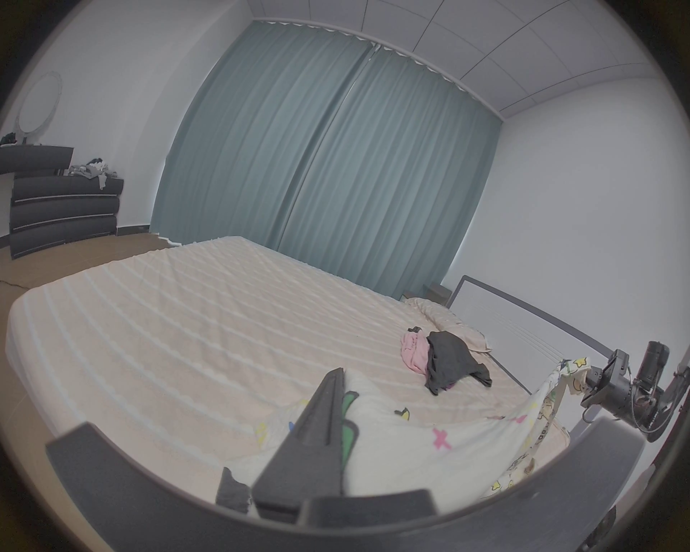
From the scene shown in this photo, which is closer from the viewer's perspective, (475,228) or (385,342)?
(385,342)

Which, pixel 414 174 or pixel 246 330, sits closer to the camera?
pixel 246 330

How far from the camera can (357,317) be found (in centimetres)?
87.0

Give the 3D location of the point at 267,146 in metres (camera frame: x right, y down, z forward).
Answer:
(-0.676, -1.150, 1.388)

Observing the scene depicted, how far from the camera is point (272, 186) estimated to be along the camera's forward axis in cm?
148.8

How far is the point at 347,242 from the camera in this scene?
5.509ft

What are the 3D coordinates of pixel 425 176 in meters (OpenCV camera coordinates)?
(0.790, -0.959, 1.579)

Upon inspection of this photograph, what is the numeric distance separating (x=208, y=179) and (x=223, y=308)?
1.637m

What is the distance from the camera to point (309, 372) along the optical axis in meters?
0.426

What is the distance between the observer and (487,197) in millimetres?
1571

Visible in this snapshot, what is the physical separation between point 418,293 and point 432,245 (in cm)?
52.9

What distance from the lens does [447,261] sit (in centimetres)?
184.6

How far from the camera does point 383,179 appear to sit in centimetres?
155.8

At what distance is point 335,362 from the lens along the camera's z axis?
505 mm

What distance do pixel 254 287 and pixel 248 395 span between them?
48.8 centimetres

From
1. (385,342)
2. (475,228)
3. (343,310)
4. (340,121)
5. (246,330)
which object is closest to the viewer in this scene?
(246,330)

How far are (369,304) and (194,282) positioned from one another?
904mm

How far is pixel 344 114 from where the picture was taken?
1369 mm

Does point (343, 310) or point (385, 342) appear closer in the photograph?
point (385, 342)

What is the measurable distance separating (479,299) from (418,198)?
1068 millimetres

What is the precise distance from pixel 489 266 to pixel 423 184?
38.08 inches

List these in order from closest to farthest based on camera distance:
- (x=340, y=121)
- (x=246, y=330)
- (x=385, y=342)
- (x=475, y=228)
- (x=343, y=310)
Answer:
(x=246, y=330)
(x=385, y=342)
(x=343, y=310)
(x=340, y=121)
(x=475, y=228)

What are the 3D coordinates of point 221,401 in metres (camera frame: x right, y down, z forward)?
(-0.218, 0.224, 0.255)
